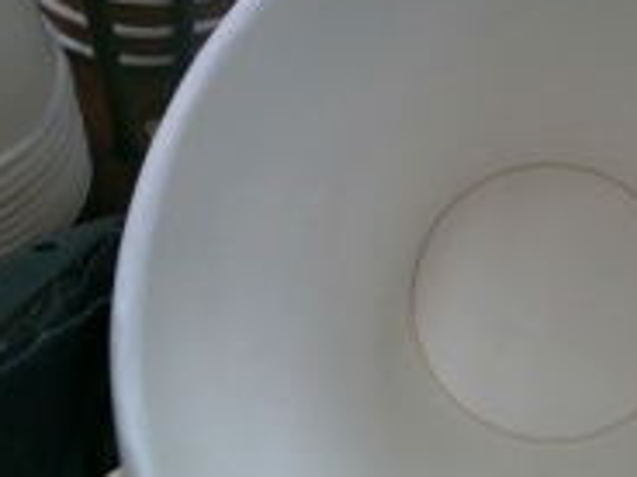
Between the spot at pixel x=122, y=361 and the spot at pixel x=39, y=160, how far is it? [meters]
0.154

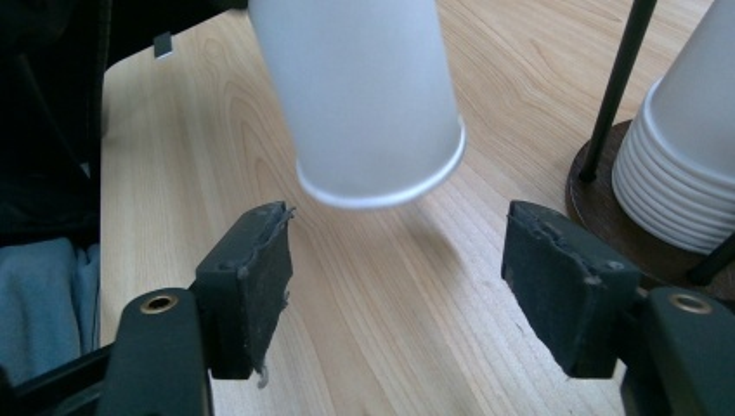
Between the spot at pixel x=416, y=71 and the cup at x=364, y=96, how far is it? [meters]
0.019

